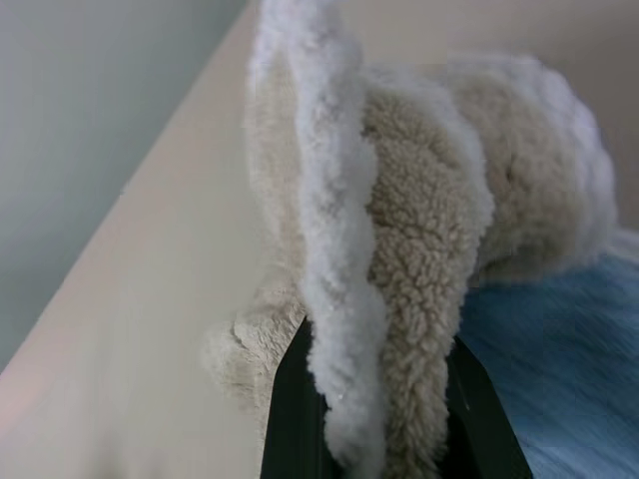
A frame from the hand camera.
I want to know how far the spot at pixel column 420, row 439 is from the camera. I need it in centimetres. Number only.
5.8
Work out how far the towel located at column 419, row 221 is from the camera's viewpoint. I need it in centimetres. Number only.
6.1
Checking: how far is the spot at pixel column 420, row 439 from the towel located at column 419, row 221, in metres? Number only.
0.033
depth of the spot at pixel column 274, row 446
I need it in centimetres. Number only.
5.7
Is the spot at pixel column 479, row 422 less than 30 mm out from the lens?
Nope
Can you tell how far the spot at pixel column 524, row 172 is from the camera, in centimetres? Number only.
7.7
